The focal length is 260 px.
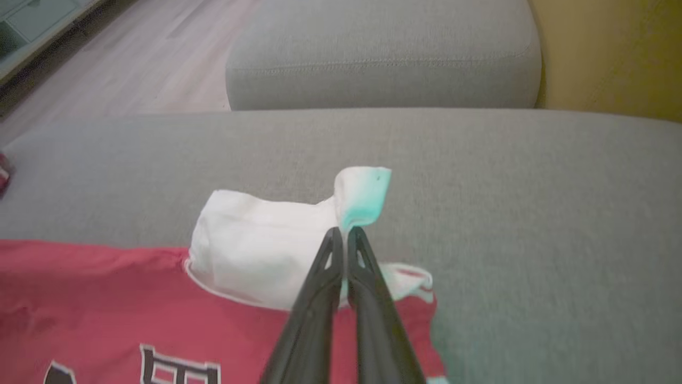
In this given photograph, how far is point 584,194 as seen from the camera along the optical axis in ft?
0.68

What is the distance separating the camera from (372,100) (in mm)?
437

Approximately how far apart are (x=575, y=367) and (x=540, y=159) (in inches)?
6.64

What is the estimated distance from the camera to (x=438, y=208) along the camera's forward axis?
21.9 centimetres

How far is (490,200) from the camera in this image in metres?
0.22

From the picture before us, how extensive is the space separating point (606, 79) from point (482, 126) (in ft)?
0.68

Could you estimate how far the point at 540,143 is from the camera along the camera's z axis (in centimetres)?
24.3

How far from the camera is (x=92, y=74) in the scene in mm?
1552

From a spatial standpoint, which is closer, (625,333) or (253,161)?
(625,333)

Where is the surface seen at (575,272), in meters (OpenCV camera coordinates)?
(0.162, 0.041, 0.176)

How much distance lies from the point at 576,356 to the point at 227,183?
0.31m

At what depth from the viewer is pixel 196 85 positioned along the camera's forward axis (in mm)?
1189

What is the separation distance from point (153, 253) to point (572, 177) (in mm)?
360

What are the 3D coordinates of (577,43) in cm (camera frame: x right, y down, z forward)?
(32.0, -23.0, 33.8)

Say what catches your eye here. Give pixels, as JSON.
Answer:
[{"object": "white sleeve", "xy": [256, 246]}]

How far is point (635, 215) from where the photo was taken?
0.628 ft

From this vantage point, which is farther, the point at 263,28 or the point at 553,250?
the point at 263,28

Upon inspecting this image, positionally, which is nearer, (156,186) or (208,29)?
(156,186)
